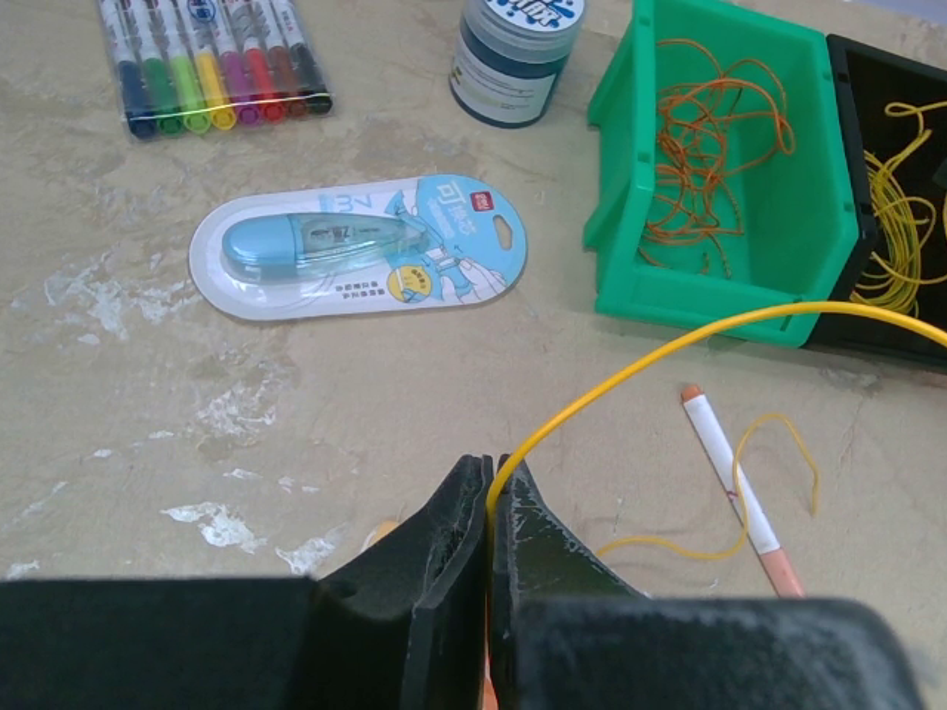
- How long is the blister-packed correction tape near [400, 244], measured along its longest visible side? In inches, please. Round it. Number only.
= 7
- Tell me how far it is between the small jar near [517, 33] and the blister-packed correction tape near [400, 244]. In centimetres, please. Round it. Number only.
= 12
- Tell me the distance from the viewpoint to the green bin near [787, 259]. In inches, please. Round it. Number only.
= 14
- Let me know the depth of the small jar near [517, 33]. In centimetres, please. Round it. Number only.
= 32
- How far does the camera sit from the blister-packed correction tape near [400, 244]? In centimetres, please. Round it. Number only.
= 32
